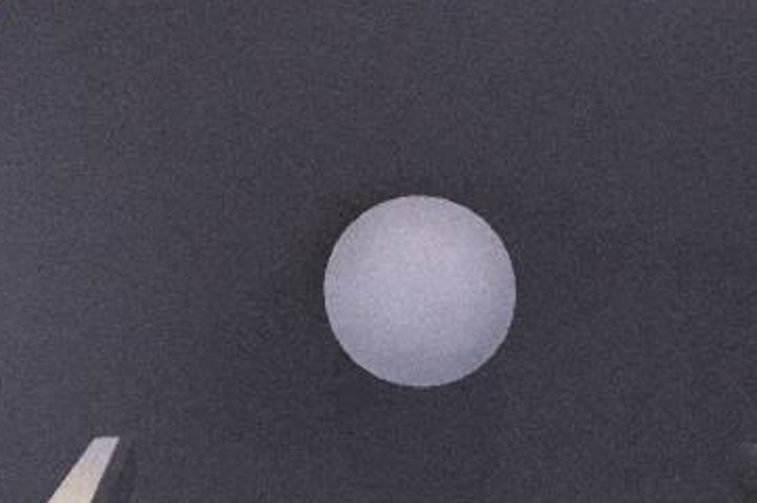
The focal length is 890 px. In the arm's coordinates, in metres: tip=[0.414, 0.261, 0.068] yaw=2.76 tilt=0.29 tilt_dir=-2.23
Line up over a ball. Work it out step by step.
Ball: at (420, 290)
Where the gripper would land: (378, 350)
Error right in the image ≈ 0.008 m
Error up in the image ≈ 0.013 m
Image right, in the arm's axes = (cos(yaw), sin(yaw)) = (cos(2.76), sin(2.76)) = (-0.928, 0.372)
Image up, in the arm's axes = (-sin(yaw), cos(yaw)) = (-0.372, -0.928)
Move = error right × image right + error up × image up = 0.008 × (-0.928, 0.372) + 0.013 × (-0.372, -0.928) = (-0.012, -0.009) m
Goal = tip + move = (0.414, 0.261) + (-0.012, -0.009) = (0.402, 0.252) m
Distance to move = √((-0.012)² + (-0.009)²) = 0.015 m
Already lined up (within 0.02 m)? 0.015 < 0.02, so yes
